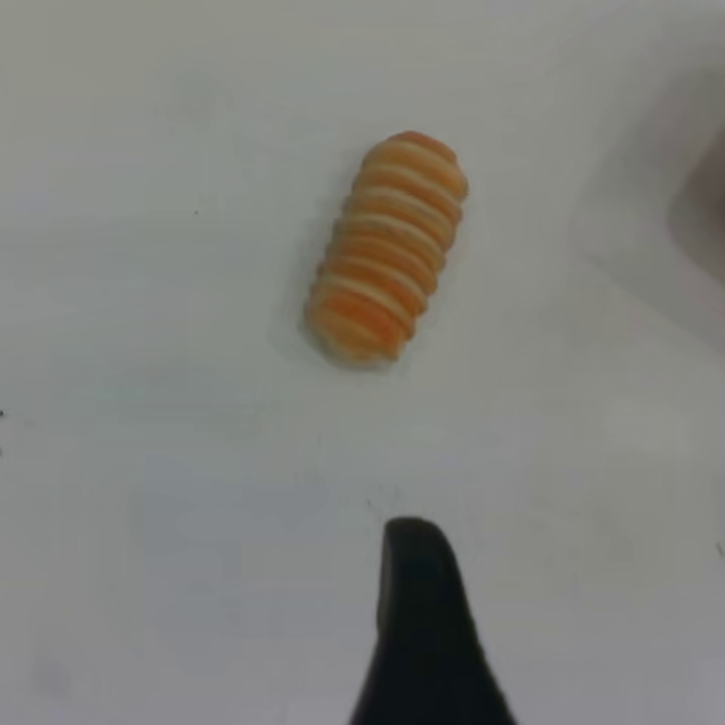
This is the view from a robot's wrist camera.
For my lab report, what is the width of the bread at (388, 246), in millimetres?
64 mm.

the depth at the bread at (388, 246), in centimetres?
49.1 cm.

